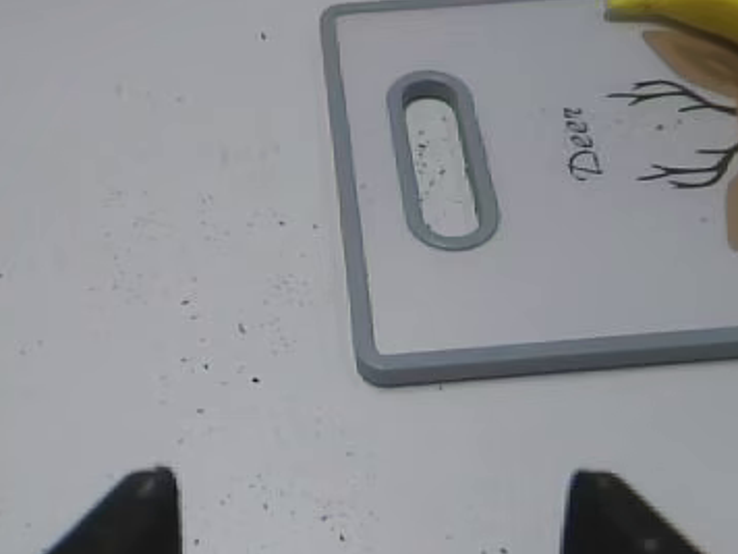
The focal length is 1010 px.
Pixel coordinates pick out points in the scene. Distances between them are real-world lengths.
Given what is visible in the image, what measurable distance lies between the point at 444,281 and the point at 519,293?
0.031 meters

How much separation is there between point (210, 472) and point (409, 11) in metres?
0.269

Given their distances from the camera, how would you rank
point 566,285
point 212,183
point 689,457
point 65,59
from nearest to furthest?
point 689,457 < point 566,285 < point 212,183 < point 65,59

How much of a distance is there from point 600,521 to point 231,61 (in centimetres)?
43.6

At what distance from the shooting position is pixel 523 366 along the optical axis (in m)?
0.395

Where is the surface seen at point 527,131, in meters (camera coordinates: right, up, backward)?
(0.073, 0.067, -0.469)

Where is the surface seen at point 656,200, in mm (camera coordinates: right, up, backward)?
(124, 33, -441)

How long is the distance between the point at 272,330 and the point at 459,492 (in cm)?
10.0

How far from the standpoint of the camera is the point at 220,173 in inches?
18.21

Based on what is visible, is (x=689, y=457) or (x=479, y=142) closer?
(x=689, y=457)

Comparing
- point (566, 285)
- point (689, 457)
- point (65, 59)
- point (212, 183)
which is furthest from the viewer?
point (65, 59)

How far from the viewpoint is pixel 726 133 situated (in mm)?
464

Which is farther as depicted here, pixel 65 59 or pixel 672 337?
pixel 65 59

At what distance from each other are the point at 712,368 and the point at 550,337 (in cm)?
6.2

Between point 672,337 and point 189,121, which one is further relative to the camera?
point 189,121

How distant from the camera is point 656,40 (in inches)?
19.83

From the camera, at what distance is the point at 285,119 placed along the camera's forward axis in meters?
0.482

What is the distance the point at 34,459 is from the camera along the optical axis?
1.232 feet

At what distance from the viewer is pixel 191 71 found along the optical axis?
504mm

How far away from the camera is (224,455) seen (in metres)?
0.376

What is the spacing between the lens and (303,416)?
38.6cm

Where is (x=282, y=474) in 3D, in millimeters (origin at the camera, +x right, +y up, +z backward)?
(-31, -72, -371)

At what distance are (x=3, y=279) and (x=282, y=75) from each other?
0.167 metres
